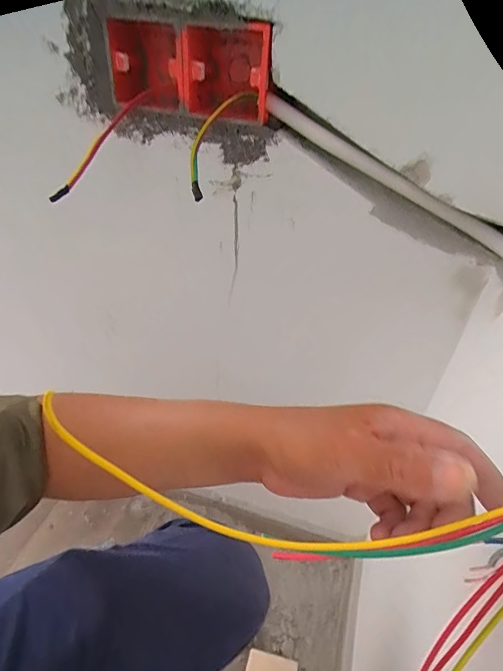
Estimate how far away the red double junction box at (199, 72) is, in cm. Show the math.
Edge pixels: (110, 70), (270, 73)
Actual size ~ 16.3 cm
Apparent size = sqrt((270 - 110)**2 + (73 - 70)**2) = 160 px
Focal length ~ 410 px
Depth = focal length * actual size / apparent size = 410 * 16.3 / 160 = 41.8 cm
